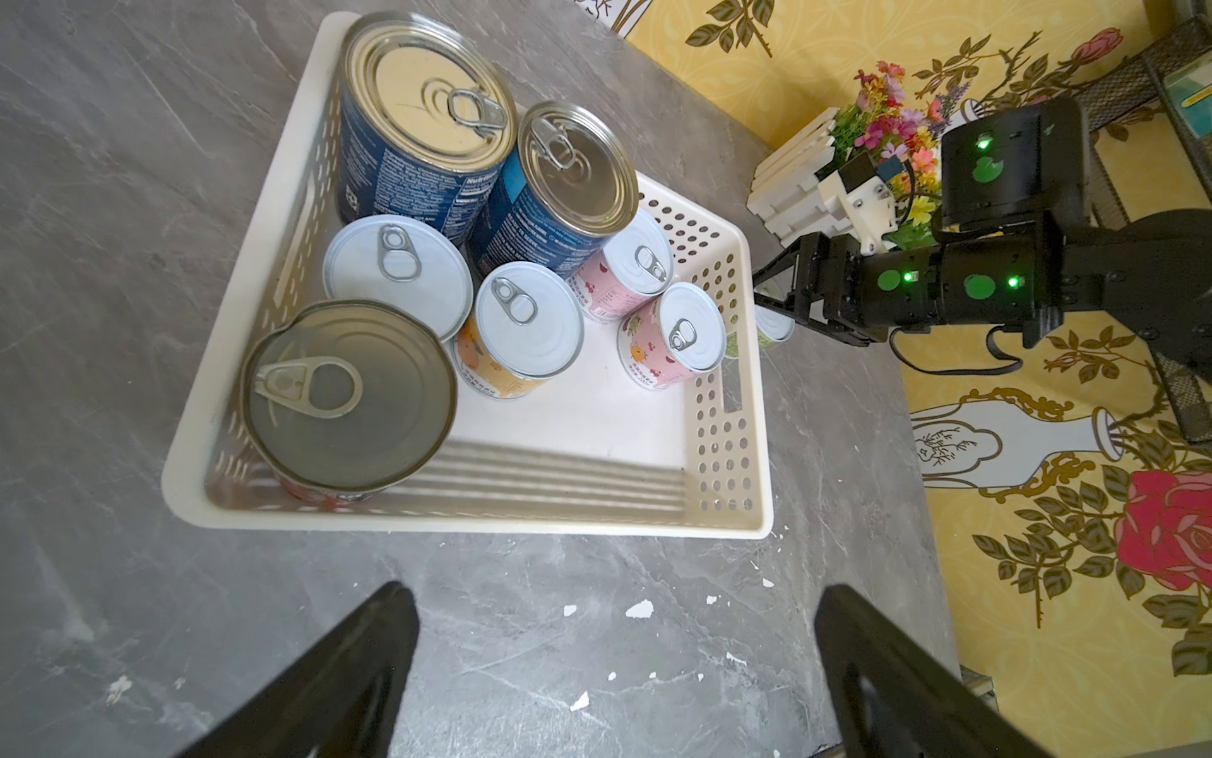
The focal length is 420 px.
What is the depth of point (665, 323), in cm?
34.7
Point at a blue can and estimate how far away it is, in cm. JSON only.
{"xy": [562, 203], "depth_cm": 25.0}
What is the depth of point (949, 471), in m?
0.692
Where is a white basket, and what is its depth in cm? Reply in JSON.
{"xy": [600, 456], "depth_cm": 34.8}
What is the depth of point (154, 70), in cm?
24.8
